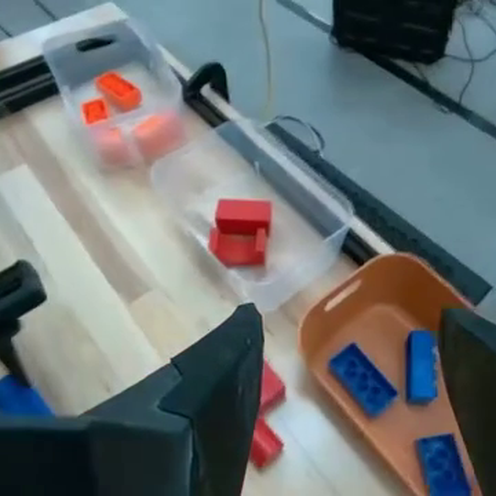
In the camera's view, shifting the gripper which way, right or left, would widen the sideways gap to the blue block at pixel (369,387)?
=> left
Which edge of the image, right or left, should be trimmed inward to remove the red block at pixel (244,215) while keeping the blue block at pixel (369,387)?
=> left
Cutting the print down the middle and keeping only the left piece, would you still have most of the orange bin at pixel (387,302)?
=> no
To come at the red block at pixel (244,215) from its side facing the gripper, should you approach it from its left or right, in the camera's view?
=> right
